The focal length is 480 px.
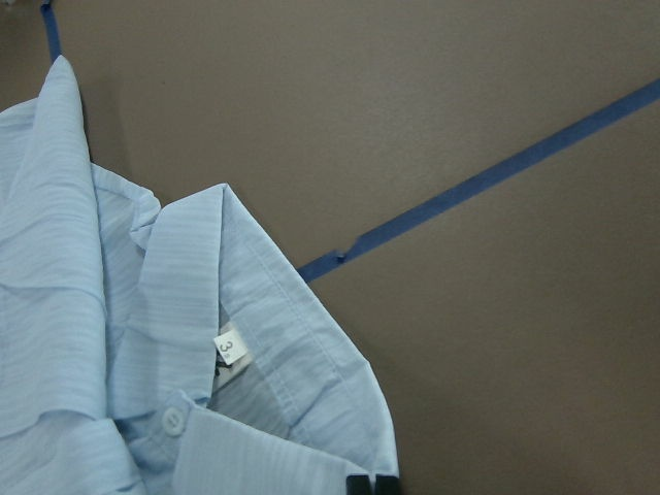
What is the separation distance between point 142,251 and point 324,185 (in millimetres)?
111

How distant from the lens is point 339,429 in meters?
0.194

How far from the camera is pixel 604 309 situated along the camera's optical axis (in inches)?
7.97

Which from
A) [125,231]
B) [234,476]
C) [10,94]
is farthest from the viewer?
[10,94]

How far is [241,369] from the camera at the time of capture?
224 millimetres

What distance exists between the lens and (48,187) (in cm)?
29.0

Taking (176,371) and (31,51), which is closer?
(176,371)

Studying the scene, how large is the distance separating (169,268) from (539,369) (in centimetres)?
18.4

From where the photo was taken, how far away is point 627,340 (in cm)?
19.5

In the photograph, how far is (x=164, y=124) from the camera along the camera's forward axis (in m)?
0.319

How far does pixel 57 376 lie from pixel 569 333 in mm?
234

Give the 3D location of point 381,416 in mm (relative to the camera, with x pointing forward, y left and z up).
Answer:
(187, -20, -67)

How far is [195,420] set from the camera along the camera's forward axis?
0.643 ft

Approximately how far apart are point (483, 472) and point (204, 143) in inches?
9.38

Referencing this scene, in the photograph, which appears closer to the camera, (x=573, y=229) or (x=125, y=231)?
(x=573, y=229)

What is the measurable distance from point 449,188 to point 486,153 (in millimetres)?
28

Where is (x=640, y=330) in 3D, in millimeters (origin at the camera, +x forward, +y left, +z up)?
(196, -128, -35)

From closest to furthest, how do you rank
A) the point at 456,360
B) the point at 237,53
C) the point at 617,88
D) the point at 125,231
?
the point at 456,360, the point at 617,88, the point at 125,231, the point at 237,53

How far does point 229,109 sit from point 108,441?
20.4 cm

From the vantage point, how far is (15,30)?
1.355ft

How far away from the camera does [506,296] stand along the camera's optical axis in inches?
8.45

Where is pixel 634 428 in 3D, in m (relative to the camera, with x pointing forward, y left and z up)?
(0.181, -0.116, -0.070)

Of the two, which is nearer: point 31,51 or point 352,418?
point 352,418
